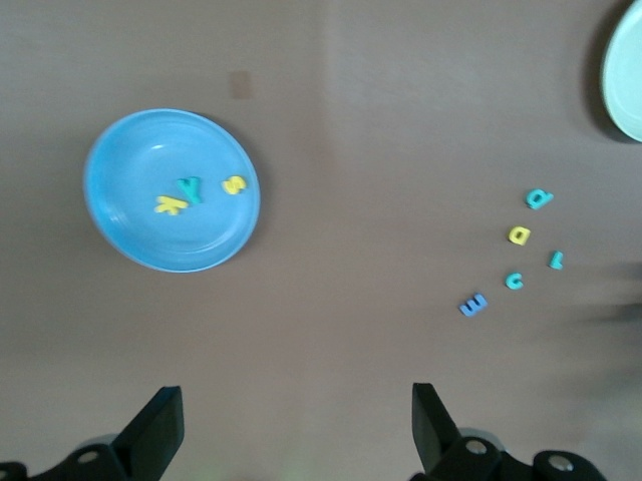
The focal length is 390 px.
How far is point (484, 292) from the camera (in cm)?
57.8
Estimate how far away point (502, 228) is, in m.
0.545
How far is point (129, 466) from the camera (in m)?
0.110
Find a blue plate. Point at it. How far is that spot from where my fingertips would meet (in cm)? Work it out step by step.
Where the fingertips would meet: at (299, 391), depth ≈ 16.4 cm
Blue plate: at (138, 160), depth ≈ 46.0 cm
Ahead = object depth − fingertip depth = 46.0 − 16.4 = 29.6 cm
Right of the fingertips ≈ -21.0 cm
Down from the fingertips ≈ -16.2 cm
Straight-line distance = √(ahead² + right² + down²) = √(29.6² + (-21.0)² + (-16.2)²) = 39.7 cm
